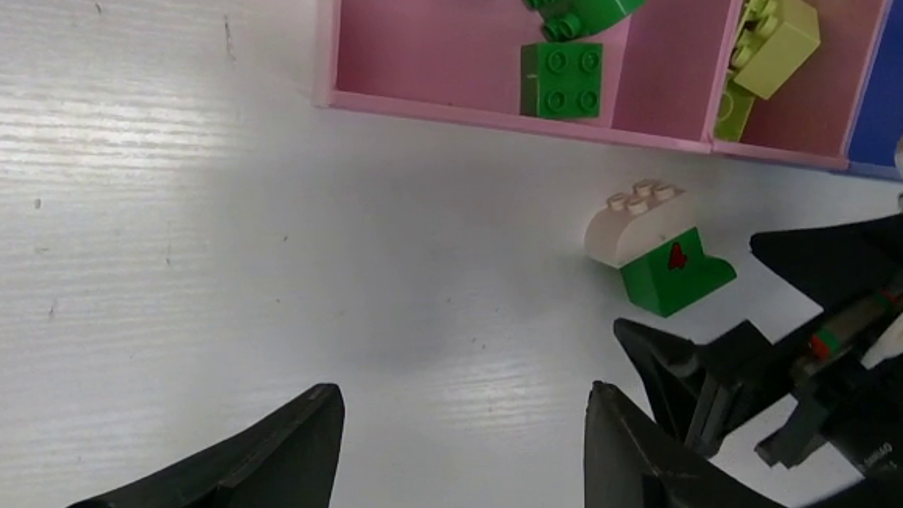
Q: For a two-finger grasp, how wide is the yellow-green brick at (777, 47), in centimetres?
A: 2.8 centimetres
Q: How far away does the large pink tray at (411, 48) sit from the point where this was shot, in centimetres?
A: 26.3 centimetres
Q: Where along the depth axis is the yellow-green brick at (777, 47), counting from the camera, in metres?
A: 0.266 metres
